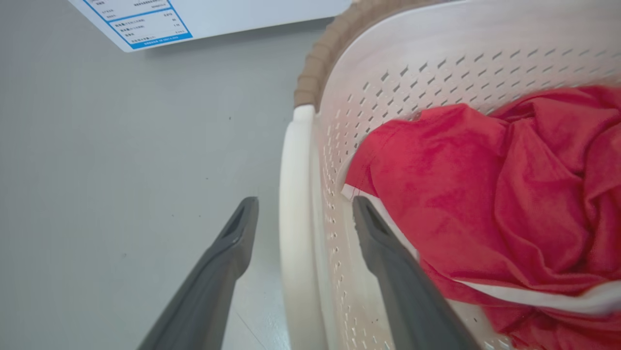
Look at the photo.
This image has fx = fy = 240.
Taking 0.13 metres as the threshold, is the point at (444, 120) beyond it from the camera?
Yes.
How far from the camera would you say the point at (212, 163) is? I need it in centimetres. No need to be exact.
It's about 25 centimetres away.
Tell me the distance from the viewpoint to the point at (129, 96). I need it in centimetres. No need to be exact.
Estimated at 27 centimetres.
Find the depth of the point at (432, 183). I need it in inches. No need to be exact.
8 inches from the camera.
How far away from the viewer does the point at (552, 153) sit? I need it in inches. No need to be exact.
Depth: 6 inches.
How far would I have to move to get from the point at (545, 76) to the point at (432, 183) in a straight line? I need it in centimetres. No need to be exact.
Estimated: 11 centimetres.
